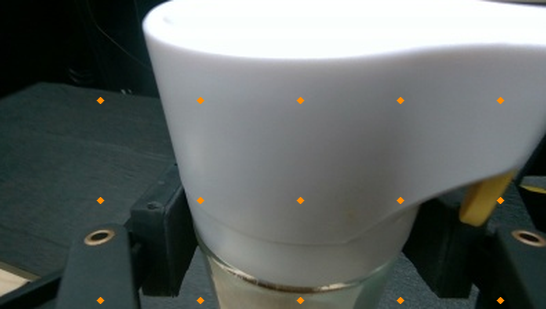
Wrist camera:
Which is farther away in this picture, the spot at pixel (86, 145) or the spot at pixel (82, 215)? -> spot at pixel (86, 145)
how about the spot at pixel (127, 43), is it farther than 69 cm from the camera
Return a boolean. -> True
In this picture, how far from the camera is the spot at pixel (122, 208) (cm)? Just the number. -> 49
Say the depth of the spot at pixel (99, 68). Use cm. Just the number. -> 157
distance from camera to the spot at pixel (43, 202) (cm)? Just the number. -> 51
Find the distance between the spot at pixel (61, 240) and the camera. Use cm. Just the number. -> 44
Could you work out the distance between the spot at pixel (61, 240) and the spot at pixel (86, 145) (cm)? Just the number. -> 27
